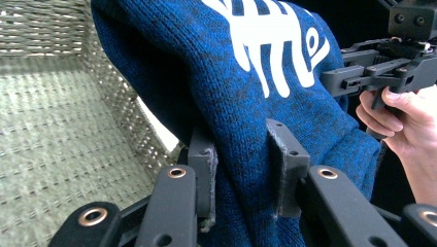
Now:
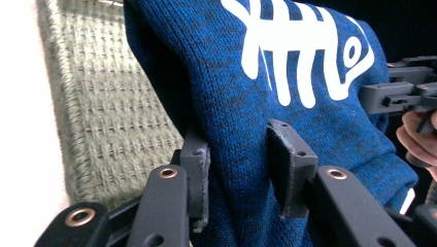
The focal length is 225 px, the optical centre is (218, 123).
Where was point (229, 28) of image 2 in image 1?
moved
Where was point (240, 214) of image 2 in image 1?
moved
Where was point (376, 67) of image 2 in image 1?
moved
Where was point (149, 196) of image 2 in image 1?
on the gripper
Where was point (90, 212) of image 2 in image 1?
on the gripper
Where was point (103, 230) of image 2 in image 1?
on the gripper
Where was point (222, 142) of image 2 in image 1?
moved
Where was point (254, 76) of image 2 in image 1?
moved
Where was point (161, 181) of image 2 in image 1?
on the gripper
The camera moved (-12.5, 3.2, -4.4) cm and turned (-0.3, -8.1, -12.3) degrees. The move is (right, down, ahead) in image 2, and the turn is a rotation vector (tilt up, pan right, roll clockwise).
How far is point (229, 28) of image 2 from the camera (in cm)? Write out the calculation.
Same point in image 1: it moved, so can't triangulate
Estimated depth ~ 8.8 cm
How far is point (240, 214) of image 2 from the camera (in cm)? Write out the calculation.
Same point in image 1: it moved, so can't triangulate
Estimated depth ~ 8.8 cm
